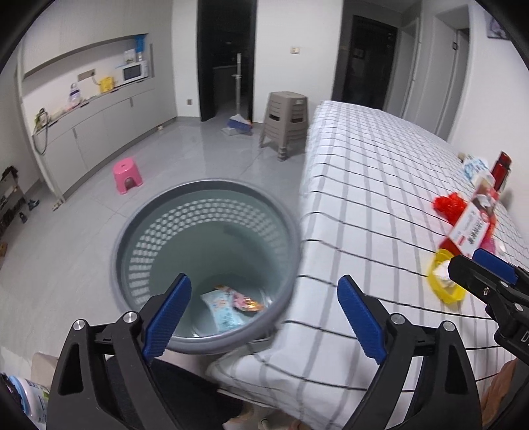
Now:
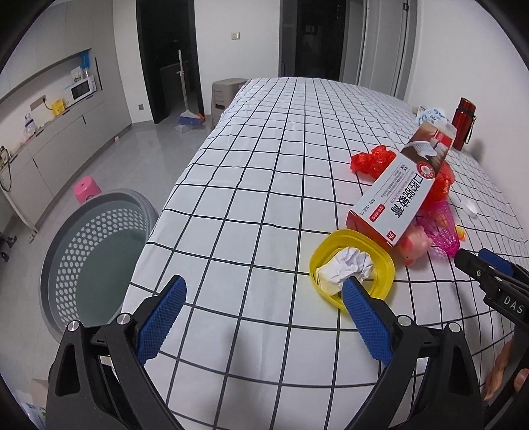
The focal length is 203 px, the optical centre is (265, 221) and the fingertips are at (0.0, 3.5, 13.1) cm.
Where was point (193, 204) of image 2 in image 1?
[337, 213]
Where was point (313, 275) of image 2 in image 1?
[431, 276]
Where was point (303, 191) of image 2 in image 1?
[411, 218]
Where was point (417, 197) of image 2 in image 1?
[480, 234]
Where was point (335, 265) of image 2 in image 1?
[444, 271]
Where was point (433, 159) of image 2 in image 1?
[488, 209]
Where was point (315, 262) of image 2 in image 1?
[430, 268]
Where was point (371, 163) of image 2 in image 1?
[447, 204]
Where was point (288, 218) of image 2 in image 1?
[408, 237]
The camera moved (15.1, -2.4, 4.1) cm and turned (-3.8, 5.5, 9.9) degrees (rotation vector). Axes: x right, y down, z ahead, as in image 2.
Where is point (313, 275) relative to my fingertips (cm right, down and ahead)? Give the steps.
In image 1: (431, 276)
Lens distortion: too large to triangulate
Estimated depth ≈ 15.4 cm
Right of the camera ≈ 3.9 cm
Down from the camera ≈ 4.3 cm
From the fingertips = (right, down, depth) − fingertips = (3.9, 4.3, 15.4) − (0.0, 3.5, 13.1) = (3.9, 0.8, 2.3) cm
Between the fingers? no
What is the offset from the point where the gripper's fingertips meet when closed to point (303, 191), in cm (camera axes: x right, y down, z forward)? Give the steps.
In image 1: (411, 218)
Lens distortion: too large to triangulate
Estimated depth ≈ 23.6 cm
Right of the camera = (x − centre x) × depth / focal length = (303 − 265) × 23.6 / 203 = 4.4 cm
Down from the camera = (y − centre y) × depth / focal length = (191 − 221) × 23.6 / 203 = -3.5 cm
From the fingertips = (right, down, depth) − fingertips = (4.4, -3.5, 23.6) − (0.0, 3.5, 13.1) = (4.4, -7.0, 10.5) cm
Between the fingers? no
